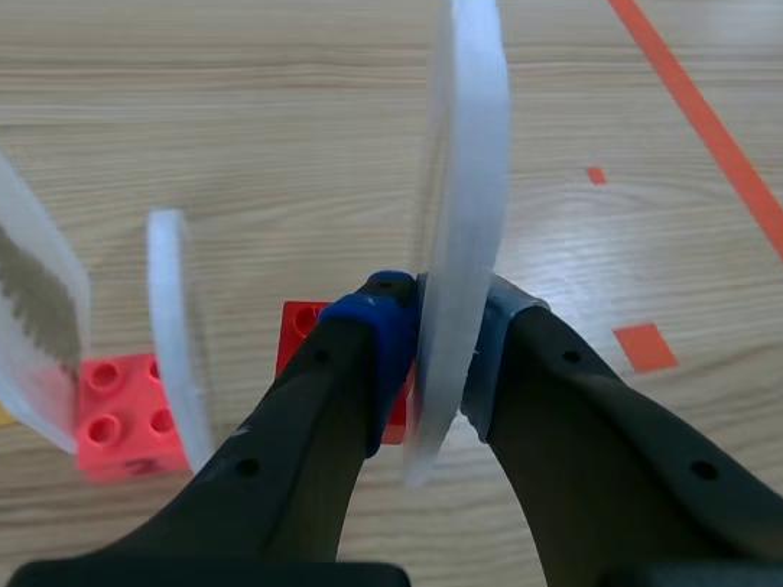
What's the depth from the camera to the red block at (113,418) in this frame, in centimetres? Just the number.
15.6
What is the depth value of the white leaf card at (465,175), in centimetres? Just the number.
8.6
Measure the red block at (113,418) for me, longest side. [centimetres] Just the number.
3.4
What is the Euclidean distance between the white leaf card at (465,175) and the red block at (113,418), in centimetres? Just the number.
12.5
